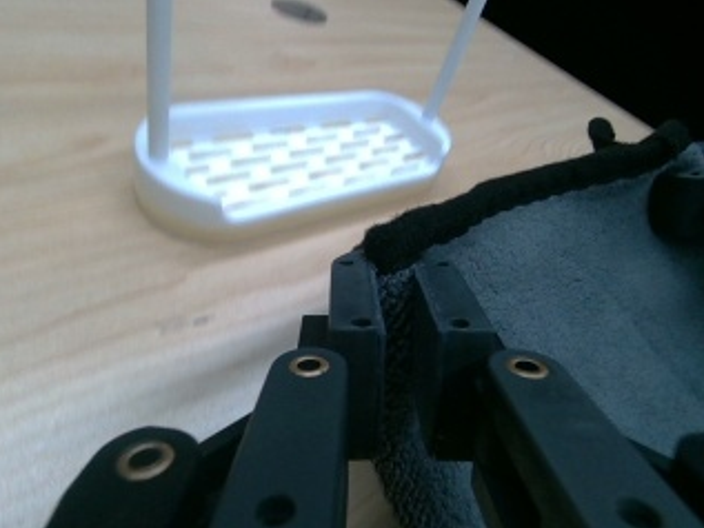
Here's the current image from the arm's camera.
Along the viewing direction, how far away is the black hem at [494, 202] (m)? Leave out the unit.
0.137
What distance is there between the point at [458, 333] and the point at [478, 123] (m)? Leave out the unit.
0.314
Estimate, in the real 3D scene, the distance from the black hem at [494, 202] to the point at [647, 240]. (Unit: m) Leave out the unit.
0.079
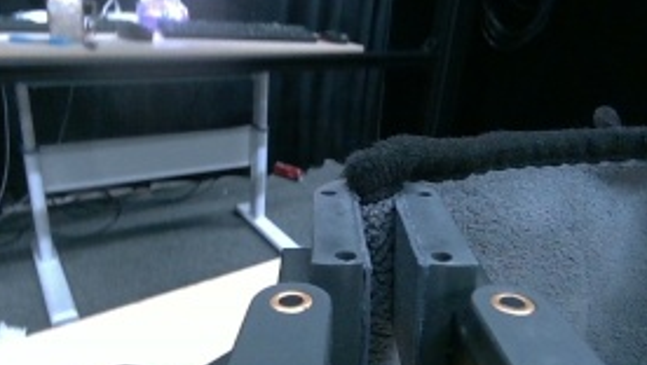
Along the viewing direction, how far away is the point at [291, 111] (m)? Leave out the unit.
2.364
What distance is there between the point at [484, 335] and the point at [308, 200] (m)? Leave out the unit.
2.161
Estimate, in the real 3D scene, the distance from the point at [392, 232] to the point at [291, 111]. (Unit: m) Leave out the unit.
2.294
